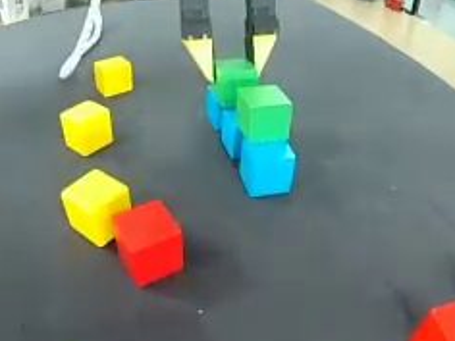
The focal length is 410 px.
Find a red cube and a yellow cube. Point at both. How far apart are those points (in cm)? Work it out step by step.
Red cube: pixel (147, 232), depth ≈ 20.6 cm
Yellow cube: pixel (95, 197), depth ≈ 22.2 cm
Difference in the image plane ≈ 4.1 cm
Depth difference = 22.2 − 20.6 = 1.6 cm
Straight-line distance = √(difference in the image plane² + depth difference²) = √(4.1² + 1.6²) = 4.4 cm
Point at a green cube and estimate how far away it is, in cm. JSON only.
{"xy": [263, 112], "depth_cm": 25.0}
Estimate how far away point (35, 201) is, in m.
0.261
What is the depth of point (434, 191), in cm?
29.2
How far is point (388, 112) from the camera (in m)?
0.377
